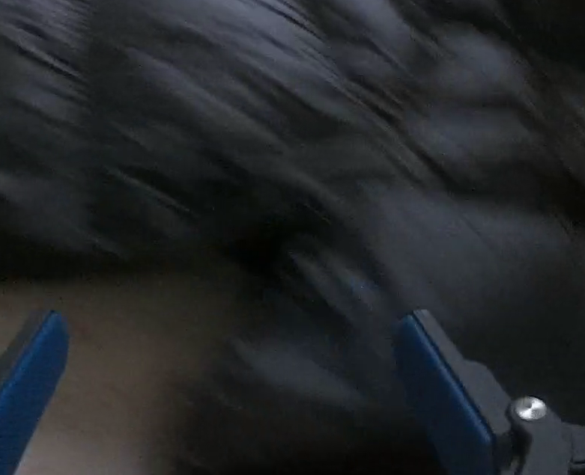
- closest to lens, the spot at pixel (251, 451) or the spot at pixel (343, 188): The spot at pixel (251, 451).
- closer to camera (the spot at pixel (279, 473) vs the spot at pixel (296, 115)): The spot at pixel (279, 473).
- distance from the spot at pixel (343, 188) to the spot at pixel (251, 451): 11.0 cm.
